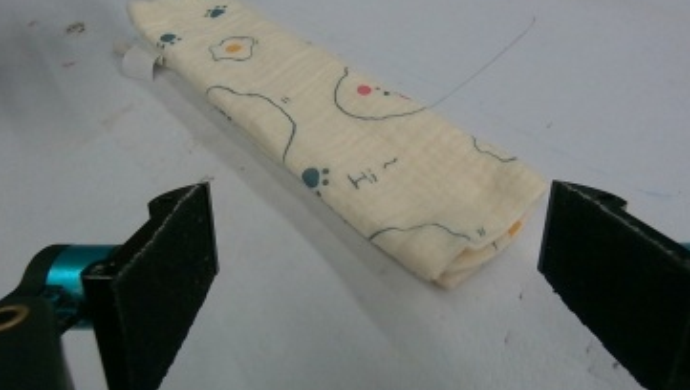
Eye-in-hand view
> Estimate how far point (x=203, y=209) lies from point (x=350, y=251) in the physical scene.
102 mm
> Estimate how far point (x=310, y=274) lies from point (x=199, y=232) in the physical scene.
97 mm
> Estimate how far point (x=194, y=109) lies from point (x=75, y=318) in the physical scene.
217 mm
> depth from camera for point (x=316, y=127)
209 mm
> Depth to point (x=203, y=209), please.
96 mm
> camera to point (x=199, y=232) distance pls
93 mm
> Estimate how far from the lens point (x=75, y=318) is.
66 mm
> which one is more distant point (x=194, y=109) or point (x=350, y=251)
point (x=194, y=109)
